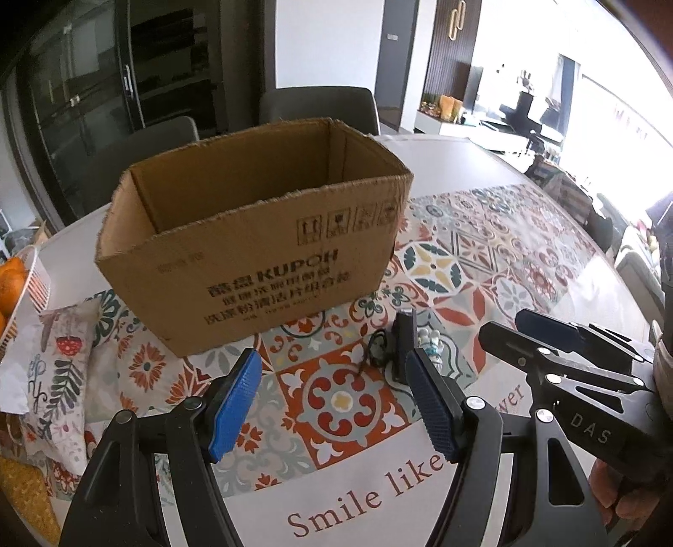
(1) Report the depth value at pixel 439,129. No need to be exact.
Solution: Approximately 2.03 m
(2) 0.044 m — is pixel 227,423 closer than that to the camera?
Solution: No
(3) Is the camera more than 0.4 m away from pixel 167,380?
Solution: No
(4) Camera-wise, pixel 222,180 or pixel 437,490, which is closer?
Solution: Pixel 437,490
